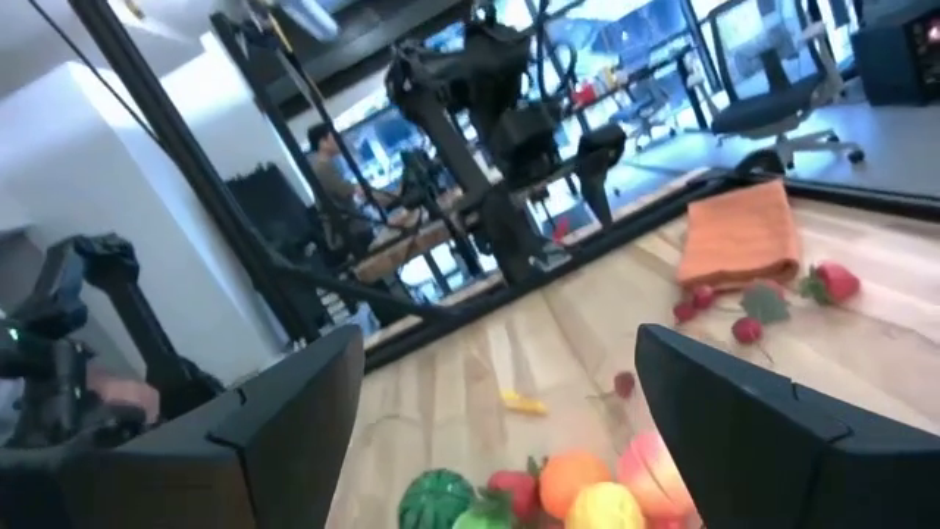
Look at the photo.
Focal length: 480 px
Operator: Measured only along the gripper's pointing direction, how far away from the fingertips is the strawberry at x=830, y=284 in centimetres?
Robot: 28.0 cm
Operator: Side offset from my fingertips to the strawberry at x=830, y=284 in centimetres?
Robot: right: 30.1 cm
